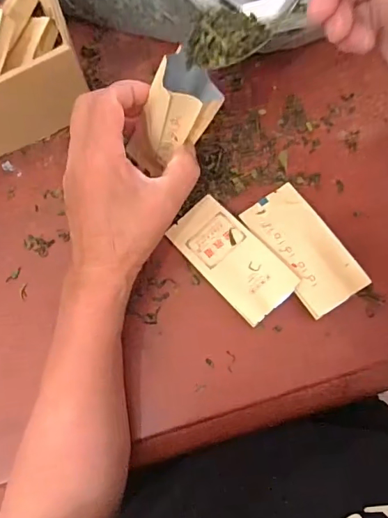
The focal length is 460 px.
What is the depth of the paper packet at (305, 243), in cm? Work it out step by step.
Edges: (266, 196), (344, 303)
Physical span: about 10.9 cm
Span in the image = sqrt((344 - 266)^2 + (303 - 196)^2) = 132 px
Distance = focal length * physical span / span in the image = 460 * 10.9 / 132 = 38.0 cm
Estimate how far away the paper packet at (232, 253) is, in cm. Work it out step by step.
Edges: (187, 212), (278, 307)
Physical span: about 10.9 cm
Span in the image = sqrt((278 - 187)^2 + (307 - 212)^2) = 132 px
Distance = focal length * physical span / span in the image = 460 * 10.9 / 132 = 38.0 cm
